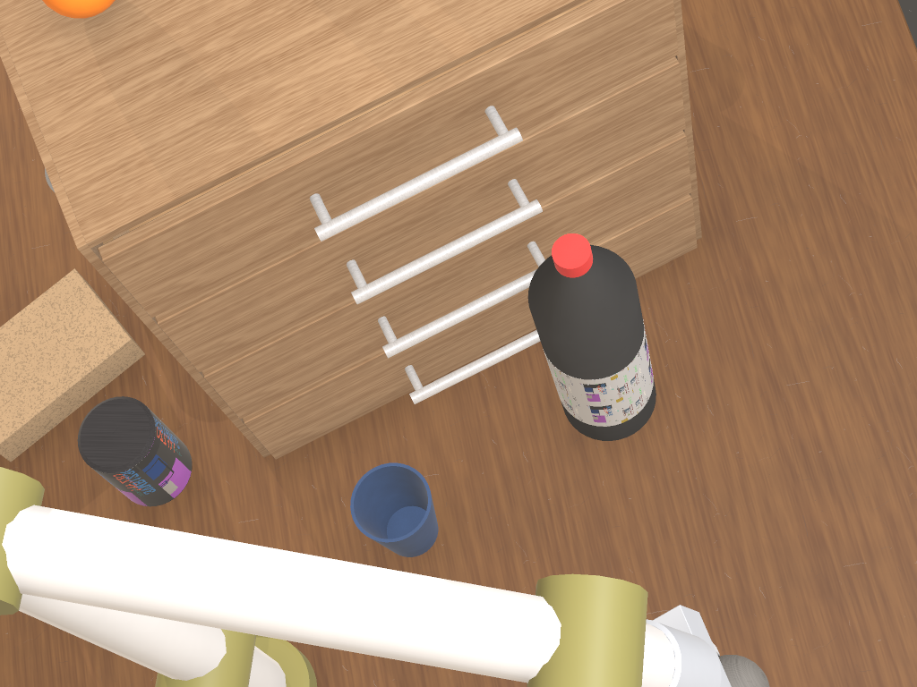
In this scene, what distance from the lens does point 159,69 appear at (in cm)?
117.4

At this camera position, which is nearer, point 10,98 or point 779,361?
point 779,361

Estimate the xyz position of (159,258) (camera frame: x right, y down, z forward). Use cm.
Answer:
(-21.5, -6.1, 116.0)

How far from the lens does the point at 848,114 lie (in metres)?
1.571

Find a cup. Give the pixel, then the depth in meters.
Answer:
(396, 509), 1.488 meters

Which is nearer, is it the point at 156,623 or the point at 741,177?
the point at 156,623

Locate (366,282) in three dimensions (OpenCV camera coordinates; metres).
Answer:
(-0.075, -0.050, 1.317)

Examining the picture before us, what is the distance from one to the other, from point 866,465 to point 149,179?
2.265 ft

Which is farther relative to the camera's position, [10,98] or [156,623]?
[10,98]

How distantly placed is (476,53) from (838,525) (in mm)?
562

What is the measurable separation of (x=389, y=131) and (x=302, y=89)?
0.069m

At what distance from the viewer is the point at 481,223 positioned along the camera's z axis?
1.317m

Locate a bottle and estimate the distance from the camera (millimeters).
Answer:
(594, 338), 1270 millimeters

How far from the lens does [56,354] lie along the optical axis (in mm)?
1577

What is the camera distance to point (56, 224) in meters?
1.686

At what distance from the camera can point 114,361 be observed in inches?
62.16

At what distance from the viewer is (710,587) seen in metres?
1.415

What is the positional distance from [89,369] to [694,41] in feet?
2.261

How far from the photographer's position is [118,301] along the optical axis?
1636mm
